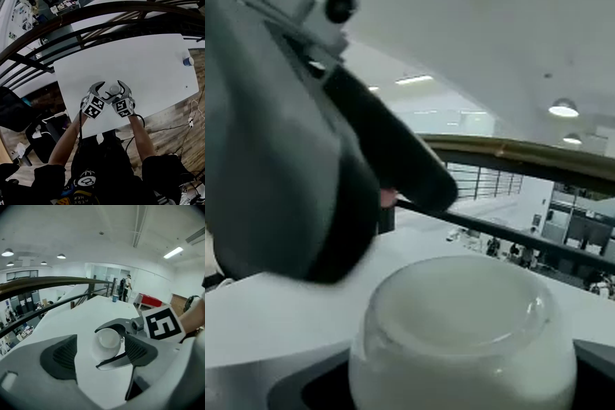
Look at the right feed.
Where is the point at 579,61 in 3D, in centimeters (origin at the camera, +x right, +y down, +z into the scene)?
(270.1, -269.8, 257.9)

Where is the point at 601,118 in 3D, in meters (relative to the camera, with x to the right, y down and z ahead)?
(4.670, -2.505, 3.818)

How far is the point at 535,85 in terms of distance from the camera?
12.147ft

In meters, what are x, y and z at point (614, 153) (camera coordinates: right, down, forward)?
(5.420, -1.726, 4.006)

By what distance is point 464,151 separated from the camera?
543mm

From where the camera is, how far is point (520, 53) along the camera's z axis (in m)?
2.978

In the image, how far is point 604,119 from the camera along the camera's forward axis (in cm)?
380.3

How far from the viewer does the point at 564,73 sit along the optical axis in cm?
303.6

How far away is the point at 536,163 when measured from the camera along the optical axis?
1.360 ft

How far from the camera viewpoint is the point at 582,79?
295.5 cm

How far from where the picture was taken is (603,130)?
4108 mm

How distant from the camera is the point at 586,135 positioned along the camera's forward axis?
4575 mm
